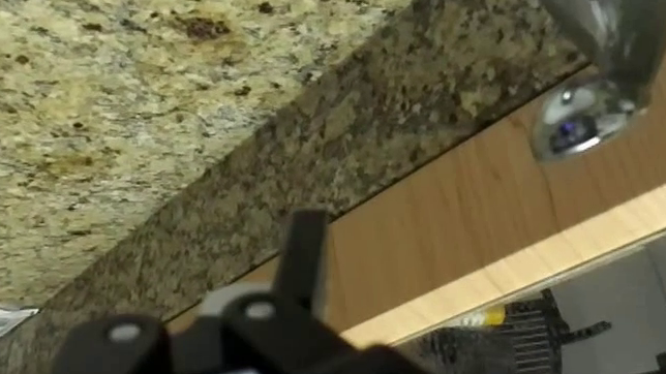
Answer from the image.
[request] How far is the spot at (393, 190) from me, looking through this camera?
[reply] Around 360 millimetres.
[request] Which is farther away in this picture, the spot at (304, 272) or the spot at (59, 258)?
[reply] The spot at (59, 258) is deeper.
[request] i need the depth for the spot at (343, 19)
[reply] 363 millimetres, roughly.
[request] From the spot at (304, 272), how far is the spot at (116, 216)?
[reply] 430 millimetres
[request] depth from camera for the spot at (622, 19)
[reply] Approximately 202 millimetres.
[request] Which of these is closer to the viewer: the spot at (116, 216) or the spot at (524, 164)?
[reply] The closer one is the spot at (524, 164).
